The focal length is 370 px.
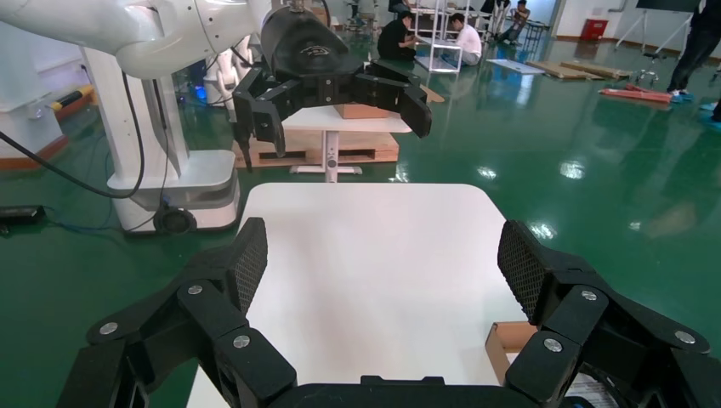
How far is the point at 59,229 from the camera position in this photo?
2.049m

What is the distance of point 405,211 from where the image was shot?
82.5 cm

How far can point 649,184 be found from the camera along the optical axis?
2.598m

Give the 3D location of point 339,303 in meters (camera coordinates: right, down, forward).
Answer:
(-0.038, 0.156, 0.608)

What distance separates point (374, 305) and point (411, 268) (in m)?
0.111

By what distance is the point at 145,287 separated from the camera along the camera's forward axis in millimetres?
1681

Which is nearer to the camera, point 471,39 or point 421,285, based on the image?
point 421,285

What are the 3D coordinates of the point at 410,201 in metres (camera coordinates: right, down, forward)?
(0.109, -0.014, 0.855)

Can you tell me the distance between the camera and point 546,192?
8.232 ft

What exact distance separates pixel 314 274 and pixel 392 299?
0.148m

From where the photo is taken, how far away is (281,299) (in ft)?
2.015

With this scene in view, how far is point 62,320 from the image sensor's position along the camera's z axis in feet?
5.025

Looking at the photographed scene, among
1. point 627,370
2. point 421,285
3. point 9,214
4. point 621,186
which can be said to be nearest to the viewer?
point 627,370

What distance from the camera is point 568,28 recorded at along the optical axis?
6.099 meters

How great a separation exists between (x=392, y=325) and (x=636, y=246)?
6.885 ft

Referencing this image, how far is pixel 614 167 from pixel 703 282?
1205mm

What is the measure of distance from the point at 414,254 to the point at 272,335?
0.295 metres

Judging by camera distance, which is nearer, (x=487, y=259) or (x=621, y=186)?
(x=487, y=259)

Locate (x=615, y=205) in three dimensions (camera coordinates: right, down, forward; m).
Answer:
(1.642, -0.019, 2.386)

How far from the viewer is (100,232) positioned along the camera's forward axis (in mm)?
2025

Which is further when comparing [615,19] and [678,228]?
[615,19]

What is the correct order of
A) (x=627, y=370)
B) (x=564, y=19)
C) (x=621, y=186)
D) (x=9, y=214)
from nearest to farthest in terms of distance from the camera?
(x=627, y=370), (x=9, y=214), (x=621, y=186), (x=564, y=19)

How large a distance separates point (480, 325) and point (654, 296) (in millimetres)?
1706
